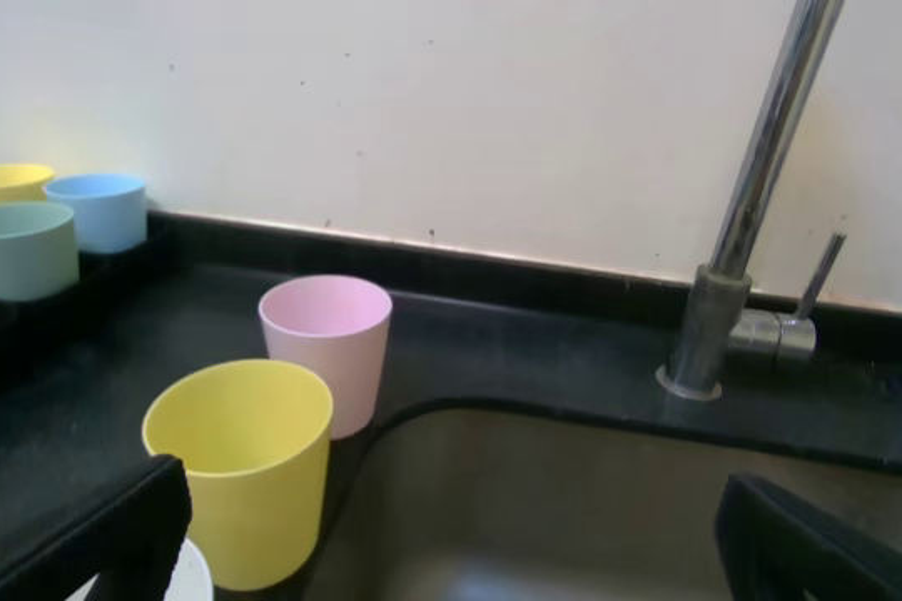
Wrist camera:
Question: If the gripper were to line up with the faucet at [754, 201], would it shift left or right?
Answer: right

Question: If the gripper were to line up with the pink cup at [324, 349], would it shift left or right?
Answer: left

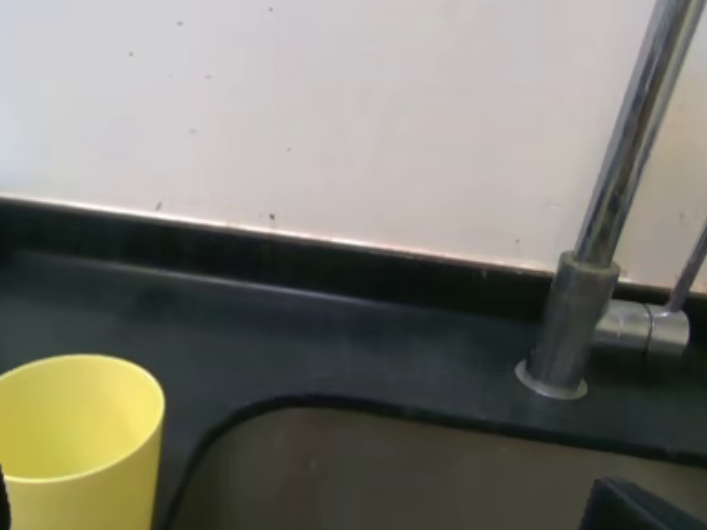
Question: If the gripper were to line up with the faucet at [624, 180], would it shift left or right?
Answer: right

